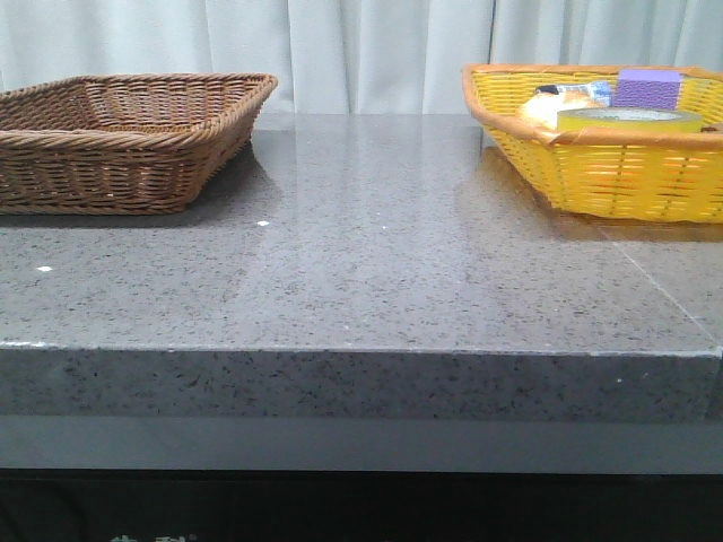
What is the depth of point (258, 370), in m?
0.255
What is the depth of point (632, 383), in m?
0.253
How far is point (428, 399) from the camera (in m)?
0.260
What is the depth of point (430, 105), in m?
0.829
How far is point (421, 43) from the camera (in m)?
0.822
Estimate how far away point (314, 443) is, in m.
0.296
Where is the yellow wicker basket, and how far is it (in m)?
(664, 174), 0.344 m
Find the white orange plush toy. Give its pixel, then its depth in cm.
(541, 108), 58.3 cm
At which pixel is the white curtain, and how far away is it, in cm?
(323, 57), 80.0 cm
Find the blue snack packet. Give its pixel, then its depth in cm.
(598, 92), 63.5 cm
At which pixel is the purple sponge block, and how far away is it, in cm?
(632, 88), 59.2 cm
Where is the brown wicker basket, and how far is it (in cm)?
(83, 143), 35.2 cm
